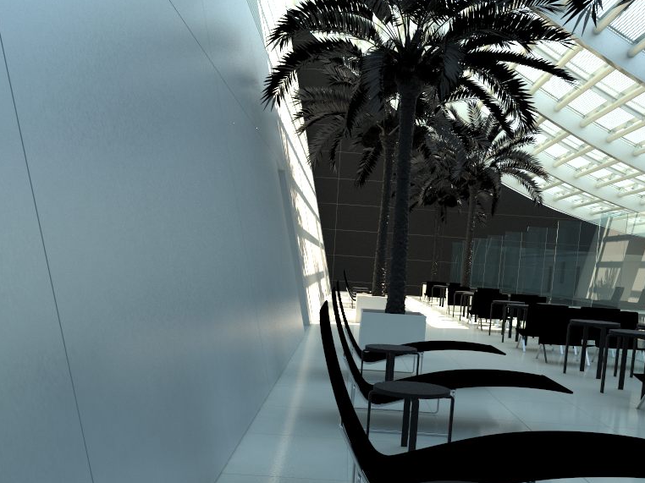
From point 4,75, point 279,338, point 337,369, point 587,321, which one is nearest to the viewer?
point 4,75

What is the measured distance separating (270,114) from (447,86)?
16.4ft

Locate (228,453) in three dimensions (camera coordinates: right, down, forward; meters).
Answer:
(-0.64, 1.42, 4.85)

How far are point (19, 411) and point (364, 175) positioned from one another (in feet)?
57.9

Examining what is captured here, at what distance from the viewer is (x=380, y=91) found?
10.2 metres

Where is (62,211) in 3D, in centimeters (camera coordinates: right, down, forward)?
(-95, -10, 277)

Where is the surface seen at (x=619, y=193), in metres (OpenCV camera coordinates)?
(11.77, -1.90, 29.51)

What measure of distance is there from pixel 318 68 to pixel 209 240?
3225cm

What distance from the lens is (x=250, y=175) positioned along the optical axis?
9.16 m

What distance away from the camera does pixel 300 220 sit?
18954 mm

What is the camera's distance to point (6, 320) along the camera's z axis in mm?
2152

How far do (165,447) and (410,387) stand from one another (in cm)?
222

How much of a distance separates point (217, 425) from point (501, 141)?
21568mm

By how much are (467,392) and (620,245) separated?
7231mm

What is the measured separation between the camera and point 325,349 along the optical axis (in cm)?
336

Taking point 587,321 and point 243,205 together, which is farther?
point 587,321

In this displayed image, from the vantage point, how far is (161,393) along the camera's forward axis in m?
3.56

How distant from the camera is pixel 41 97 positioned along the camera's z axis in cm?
281

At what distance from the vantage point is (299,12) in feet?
38.7

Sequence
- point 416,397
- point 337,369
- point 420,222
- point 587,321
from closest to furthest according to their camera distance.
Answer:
point 337,369, point 416,397, point 587,321, point 420,222

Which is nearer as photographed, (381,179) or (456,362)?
(456,362)

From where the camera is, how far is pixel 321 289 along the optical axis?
24.4m

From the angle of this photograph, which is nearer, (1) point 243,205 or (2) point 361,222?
(1) point 243,205
